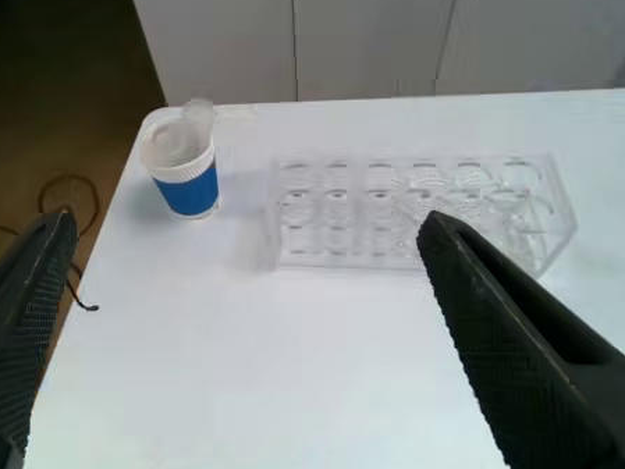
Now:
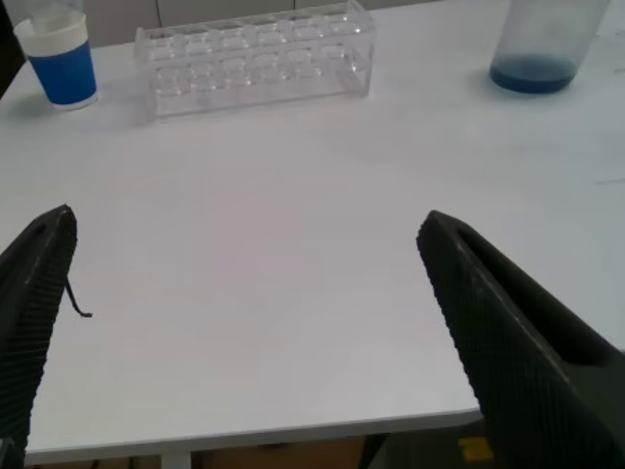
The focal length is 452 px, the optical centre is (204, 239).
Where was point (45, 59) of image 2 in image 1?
[169, 184]
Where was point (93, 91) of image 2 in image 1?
[215, 200]
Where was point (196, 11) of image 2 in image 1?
out of view
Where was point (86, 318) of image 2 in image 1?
out of view
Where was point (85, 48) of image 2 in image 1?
[210, 170]
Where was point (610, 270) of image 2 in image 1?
out of view
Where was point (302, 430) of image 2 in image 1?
out of view
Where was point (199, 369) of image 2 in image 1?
out of view
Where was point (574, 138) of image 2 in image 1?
out of view
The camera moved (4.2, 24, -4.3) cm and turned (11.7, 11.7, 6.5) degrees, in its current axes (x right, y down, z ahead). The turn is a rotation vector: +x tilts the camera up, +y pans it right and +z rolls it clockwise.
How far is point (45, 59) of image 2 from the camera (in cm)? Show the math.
Match in image 1: (169, 184)
Lens distortion: small
Corrected for the turn = (169, 184) rotated by (-11.7, -11.7, -6.5) degrees = (72, 286)
Shift in y = 286 - 59 = 227 px
Pixels from centre = 286 - 239 = 47 px
Depth = (focal length * move down - pixels from centre * move ahead) / shift = (452 * 24 - 47 * (-4.3)) / 227 = (10848 - (-202.1)) / 227 = 11050.1 / 227 = 48.7 cm
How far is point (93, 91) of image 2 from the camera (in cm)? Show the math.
Match in image 1: (215, 200)
Lens distortion: small
Corrected for the turn = (215, 200) rotated by (-11.7, -11.7, -6.5) degrees = (122, 297)
Shift in y = 297 - 91 = 206 px
Pixels from centre = 297 - 239 = 58 px
Depth = (focal length * move down - pixels from centre * move ahead) / shift = (452 * 24 - 58 * (-4.3)) / 206 = (10848 - (-249.4)) / 206 = 11097.4 / 206 = 53.9 cm
